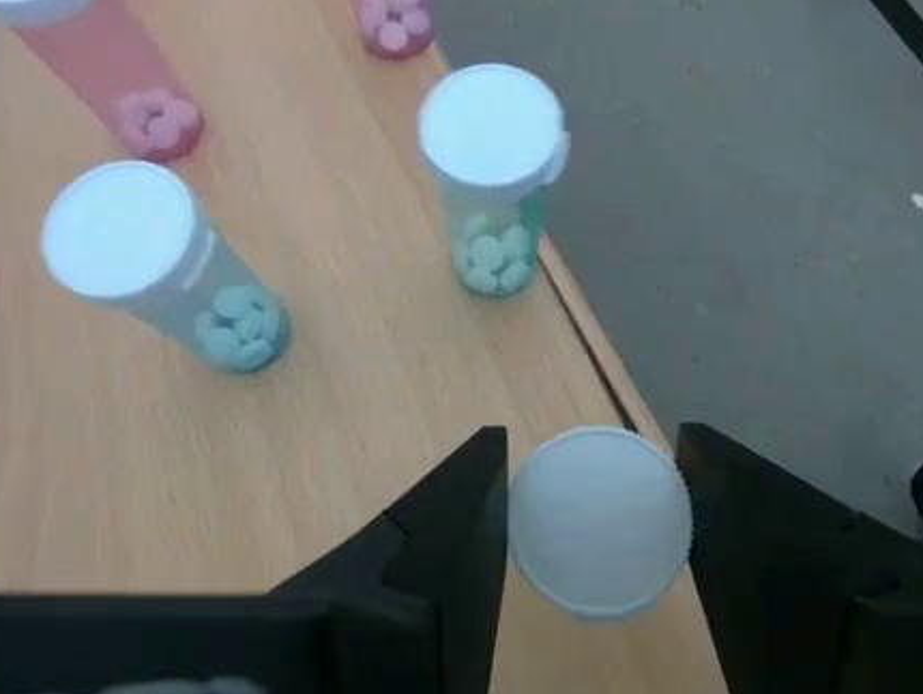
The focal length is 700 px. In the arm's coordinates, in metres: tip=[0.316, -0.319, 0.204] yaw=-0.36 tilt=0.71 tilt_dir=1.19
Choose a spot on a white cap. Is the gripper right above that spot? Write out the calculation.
White cap: pixel (597, 521)
Going straight down, the gripper lands at: (589, 450)
Error right in the image ≈ 0.000 m
Error up in the image ≈ -0.012 m
Image right, in the arm's axes = (cos(yaw), sin(yaw)) = (cos(-0.36), sin(-0.36)) = (0.936, -0.352)
Image up, in the arm's axes = (-sin(yaw), cos(yaw)) = (0.352, 0.936)
Move = error right × image right + error up × image up = 0.000 × (0.936, -0.352) + (-0.012) × (0.352, 0.936) = (-0.004, -0.011) m
Target = tip + move = (0.316, -0.319) + (-0.004, -0.011) = (0.312, -0.330) m
Length of the move = √((-0.004)² + (-0.011)²) = 0.012 m
Lined up (within 0.02 m)? 0.012 < 0.02, so yes
